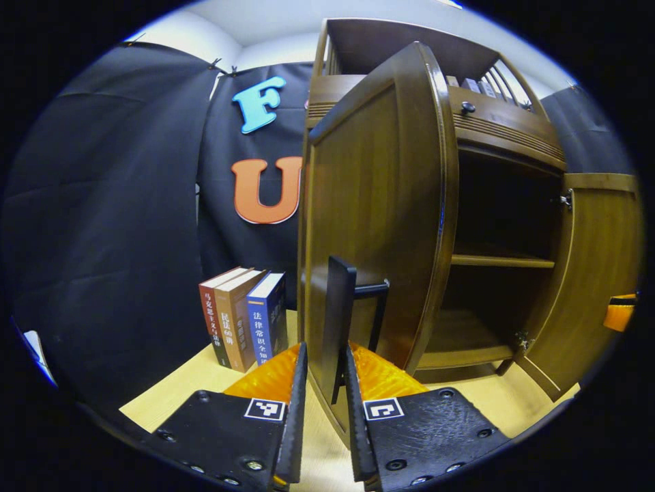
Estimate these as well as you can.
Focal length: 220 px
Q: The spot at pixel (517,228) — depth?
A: Approximately 43.6 cm.
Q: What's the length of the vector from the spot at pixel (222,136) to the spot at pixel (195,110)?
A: Approximately 19.7 cm.
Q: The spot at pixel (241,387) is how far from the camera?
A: Approximately 7.6 cm.
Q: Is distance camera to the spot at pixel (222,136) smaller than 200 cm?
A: Yes.
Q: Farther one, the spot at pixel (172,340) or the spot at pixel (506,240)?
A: The spot at pixel (172,340).
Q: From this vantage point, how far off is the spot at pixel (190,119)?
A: Approximately 59.3 cm.
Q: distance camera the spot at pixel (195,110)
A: Approximately 59.9 cm.
